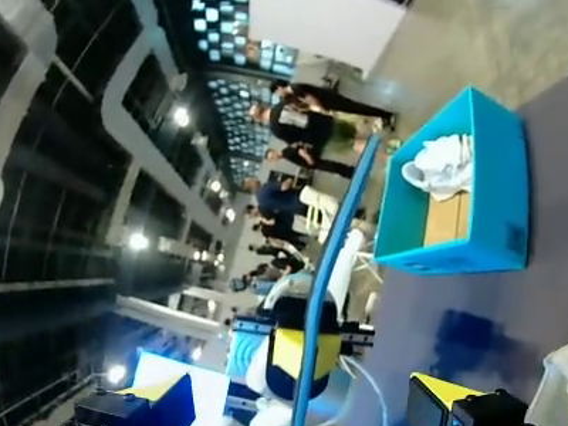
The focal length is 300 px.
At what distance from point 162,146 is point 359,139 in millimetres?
4660

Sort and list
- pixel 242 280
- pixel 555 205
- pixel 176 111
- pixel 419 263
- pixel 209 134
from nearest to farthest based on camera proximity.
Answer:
pixel 555 205
pixel 419 263
pixel 242 280
pixel 176 111
pixel 209 134

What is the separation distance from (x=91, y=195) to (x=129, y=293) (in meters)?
2.576

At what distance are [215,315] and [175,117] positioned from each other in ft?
15.257

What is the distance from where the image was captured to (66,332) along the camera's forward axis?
4.133 metres

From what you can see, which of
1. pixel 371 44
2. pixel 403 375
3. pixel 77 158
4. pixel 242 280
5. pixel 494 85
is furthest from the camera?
pixel 371 44

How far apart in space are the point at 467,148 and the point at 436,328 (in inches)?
15.36

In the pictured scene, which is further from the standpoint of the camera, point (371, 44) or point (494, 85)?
point (371, 44)

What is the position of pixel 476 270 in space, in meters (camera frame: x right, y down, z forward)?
(0.361, 0.094, 0.471)

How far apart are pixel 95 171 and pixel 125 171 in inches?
33.42

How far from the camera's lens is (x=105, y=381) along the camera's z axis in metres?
4.941

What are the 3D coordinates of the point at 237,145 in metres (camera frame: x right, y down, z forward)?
(-1.219, -1.814, 7.770)

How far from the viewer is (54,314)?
389.8 cm

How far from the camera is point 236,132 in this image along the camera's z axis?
25.092 feet

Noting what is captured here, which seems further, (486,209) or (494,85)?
(494,85)

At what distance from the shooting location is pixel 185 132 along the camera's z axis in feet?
22.924

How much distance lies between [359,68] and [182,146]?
4446 millimetres

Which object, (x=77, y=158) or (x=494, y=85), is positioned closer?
(x=494, y=85)

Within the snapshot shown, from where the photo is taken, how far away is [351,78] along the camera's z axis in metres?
6.191

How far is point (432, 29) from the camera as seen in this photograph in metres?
2.890

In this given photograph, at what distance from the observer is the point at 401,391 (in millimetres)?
592

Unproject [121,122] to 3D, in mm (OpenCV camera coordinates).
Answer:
(-3019, -1815, 4865)

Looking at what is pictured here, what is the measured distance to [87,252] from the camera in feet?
15.417
